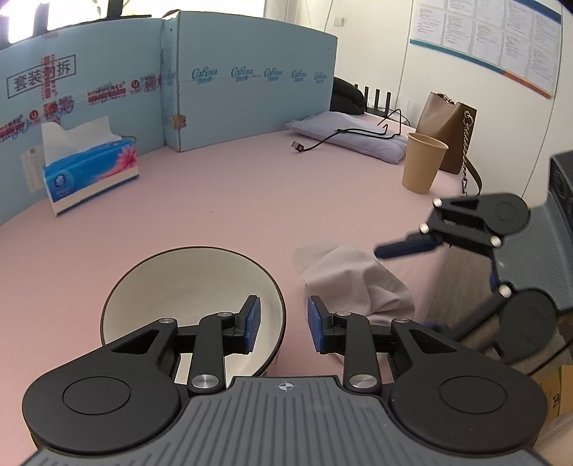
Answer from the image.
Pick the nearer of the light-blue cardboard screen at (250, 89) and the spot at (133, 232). The spot at (133, 232)
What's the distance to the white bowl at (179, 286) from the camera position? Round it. 18 cm
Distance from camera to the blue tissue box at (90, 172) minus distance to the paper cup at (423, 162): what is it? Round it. -9 cm
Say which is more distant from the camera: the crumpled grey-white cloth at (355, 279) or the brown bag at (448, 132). The brown bag
